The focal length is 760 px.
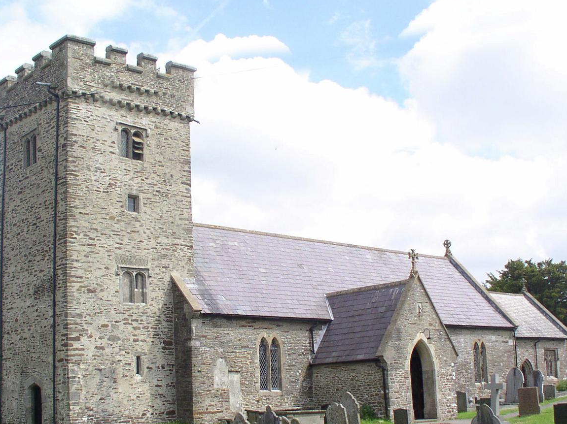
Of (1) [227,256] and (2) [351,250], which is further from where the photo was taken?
(2) [351,250]

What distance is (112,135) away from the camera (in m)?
25.5

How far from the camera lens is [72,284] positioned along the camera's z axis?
921 inches

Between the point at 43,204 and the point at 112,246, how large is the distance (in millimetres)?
2785

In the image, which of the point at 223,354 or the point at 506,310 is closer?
the point at 223,354

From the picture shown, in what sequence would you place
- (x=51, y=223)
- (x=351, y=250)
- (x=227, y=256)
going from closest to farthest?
(x=51, y=223)
(x=227, y=256)
(x=351, y=250)

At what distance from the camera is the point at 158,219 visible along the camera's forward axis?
26.2 m

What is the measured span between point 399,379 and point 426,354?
195 cm

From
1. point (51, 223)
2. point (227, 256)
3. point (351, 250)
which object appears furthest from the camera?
point (351, 250)

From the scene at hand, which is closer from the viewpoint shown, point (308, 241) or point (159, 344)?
point (159, 344)

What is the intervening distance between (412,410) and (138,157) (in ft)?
42.6

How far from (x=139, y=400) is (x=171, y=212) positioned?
6.56 m

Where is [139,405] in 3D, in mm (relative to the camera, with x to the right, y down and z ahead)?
(-4633, 6245, 24123)

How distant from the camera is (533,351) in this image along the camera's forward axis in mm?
37733

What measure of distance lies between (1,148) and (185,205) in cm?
730

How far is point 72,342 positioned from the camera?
75.3 ft

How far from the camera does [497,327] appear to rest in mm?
34131

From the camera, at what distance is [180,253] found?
87.6ft

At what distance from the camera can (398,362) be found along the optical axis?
1016 inches

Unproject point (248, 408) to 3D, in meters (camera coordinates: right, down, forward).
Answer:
(-1.21, 6.78, 25.79)

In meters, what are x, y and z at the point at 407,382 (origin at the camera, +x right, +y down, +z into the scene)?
(4.25, 5.87, 25.85)

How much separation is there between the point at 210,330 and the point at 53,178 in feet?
23.6

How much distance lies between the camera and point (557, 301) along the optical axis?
191ft
